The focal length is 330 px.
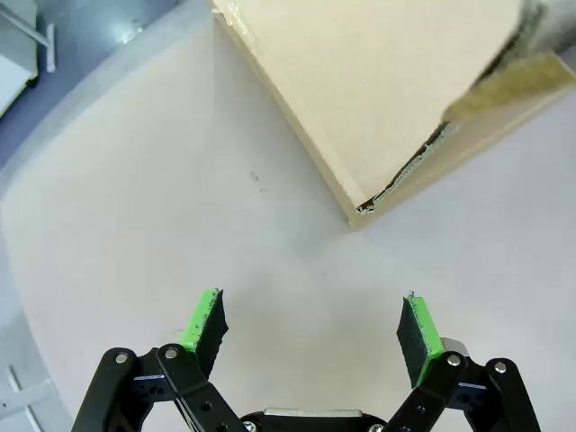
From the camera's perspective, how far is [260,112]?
259mm

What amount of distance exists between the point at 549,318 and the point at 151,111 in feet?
1.319

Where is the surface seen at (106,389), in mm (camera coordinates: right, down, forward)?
(-56, 52, 81)

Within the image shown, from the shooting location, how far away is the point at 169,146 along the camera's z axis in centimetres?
26.9

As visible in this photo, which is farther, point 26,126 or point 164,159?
point 26,126

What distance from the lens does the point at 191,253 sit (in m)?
0.256

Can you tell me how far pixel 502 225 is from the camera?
0.220m

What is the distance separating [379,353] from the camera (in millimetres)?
226

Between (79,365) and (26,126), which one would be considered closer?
(79,365)

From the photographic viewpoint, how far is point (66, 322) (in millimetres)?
273

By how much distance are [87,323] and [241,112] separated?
9.76 inches

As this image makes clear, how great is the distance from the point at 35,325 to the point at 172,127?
0.276m

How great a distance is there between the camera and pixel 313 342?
23.4 cm

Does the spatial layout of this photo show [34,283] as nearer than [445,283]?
No

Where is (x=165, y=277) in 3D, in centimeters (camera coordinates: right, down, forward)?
(-10.3, 4.7, 25.8)

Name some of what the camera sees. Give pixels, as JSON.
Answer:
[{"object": "box", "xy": [378, 81]}]

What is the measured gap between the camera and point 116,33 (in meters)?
1.217

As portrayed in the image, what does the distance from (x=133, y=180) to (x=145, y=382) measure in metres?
0.220
